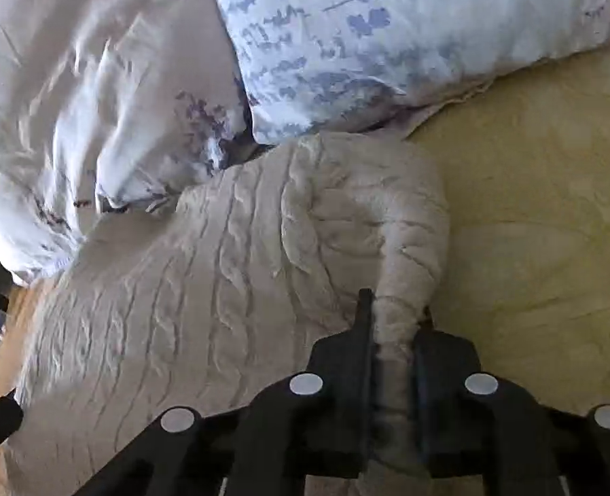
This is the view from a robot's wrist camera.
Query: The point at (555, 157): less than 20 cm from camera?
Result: yes
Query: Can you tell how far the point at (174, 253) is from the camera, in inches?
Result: approximately 7.3 in
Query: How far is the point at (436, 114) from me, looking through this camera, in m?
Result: approximately 0.180 m
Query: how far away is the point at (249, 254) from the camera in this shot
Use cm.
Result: approximately 15.7 cm
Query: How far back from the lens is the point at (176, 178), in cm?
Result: approximately 26.9 cm
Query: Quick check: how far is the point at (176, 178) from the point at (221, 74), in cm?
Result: approximately 7.6 cm
